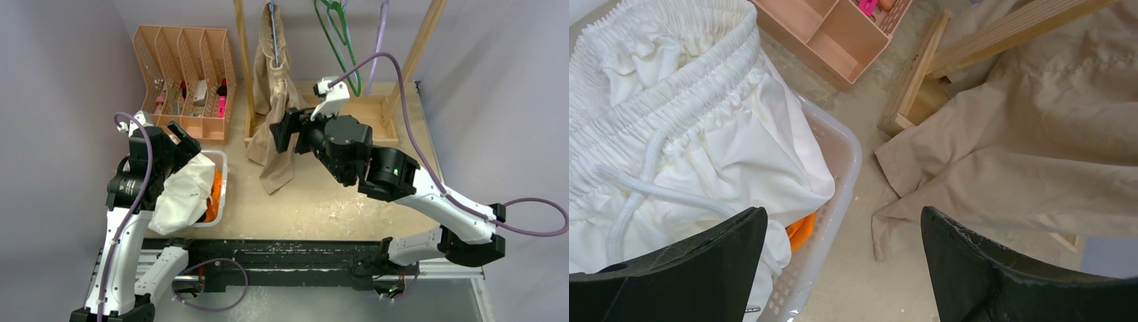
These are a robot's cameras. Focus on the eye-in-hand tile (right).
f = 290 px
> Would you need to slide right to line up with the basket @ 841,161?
no
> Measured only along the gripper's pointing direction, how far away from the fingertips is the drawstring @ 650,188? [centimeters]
I'd say 1.0 centimeters.
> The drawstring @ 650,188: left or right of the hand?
Left for the drawstring @ 650,188.
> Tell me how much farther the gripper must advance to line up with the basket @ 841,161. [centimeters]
15.0 centimeters forward.
